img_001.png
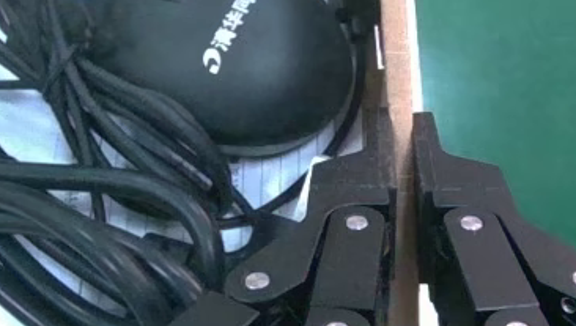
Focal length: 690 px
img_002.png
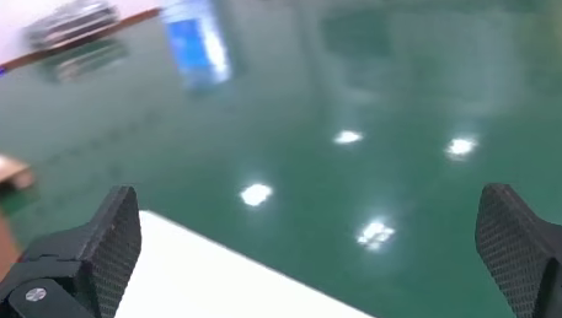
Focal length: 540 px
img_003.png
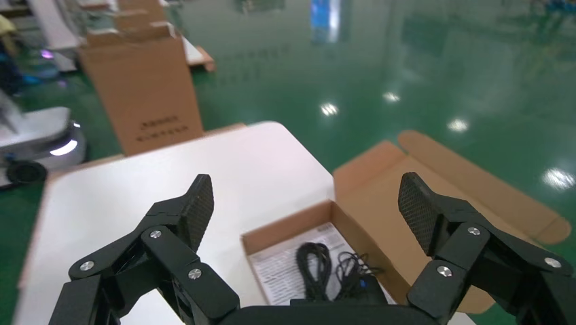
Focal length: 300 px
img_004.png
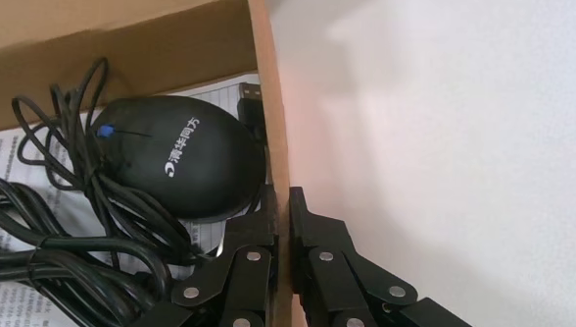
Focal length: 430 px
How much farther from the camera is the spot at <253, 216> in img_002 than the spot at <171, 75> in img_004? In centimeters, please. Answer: 235.5 cm
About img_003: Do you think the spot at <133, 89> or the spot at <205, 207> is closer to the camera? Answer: The spot at <205, 207>
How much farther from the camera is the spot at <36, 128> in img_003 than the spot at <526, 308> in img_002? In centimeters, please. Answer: 191.4 cm
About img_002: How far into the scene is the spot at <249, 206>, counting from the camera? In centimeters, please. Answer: Roughly 267.5 cm
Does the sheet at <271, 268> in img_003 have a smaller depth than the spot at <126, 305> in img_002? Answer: Yes
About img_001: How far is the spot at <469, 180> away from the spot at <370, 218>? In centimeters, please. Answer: Roughly 2.3 cm
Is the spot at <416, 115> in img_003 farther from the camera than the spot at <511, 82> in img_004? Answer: Yes
